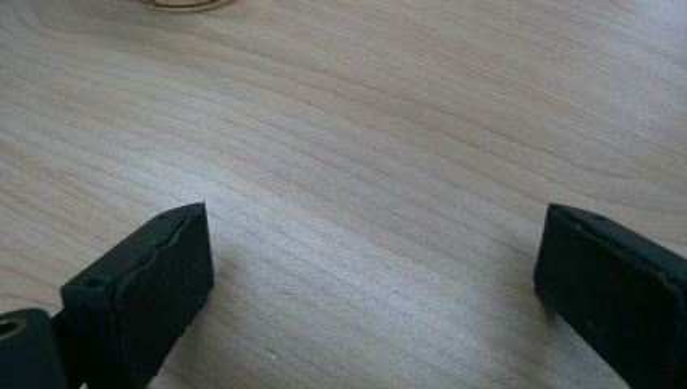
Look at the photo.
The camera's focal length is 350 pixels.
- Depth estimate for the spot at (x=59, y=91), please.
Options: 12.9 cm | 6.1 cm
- 12.9 cm
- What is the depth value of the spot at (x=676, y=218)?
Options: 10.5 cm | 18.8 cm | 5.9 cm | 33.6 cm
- 10.5 cm
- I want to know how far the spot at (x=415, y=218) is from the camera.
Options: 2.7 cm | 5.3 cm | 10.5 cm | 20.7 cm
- 10.5 cm
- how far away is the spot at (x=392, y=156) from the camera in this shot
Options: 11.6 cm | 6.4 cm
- 11.6 cm
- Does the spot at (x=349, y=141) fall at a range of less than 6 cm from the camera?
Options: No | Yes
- No
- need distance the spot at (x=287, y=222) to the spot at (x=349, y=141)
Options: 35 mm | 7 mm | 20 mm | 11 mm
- 35 mm
